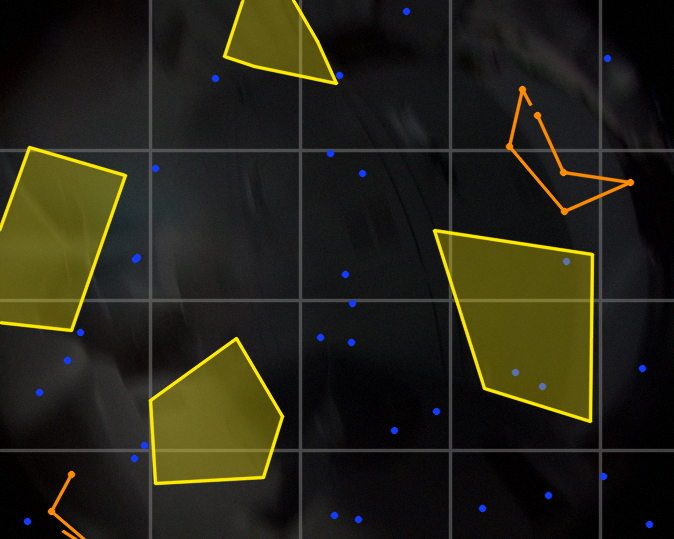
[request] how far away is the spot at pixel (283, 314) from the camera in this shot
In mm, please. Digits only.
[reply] 233
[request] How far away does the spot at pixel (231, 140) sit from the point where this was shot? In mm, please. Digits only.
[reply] 276
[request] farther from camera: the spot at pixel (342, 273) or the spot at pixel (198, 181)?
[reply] spot at pixel (198, 181)
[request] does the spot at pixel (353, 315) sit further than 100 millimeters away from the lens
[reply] yes
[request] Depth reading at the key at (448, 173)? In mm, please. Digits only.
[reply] 162
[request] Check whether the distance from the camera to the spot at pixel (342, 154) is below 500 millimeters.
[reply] yes
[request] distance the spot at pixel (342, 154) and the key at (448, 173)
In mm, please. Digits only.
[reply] 150
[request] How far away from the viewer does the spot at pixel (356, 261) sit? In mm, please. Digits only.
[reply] 203
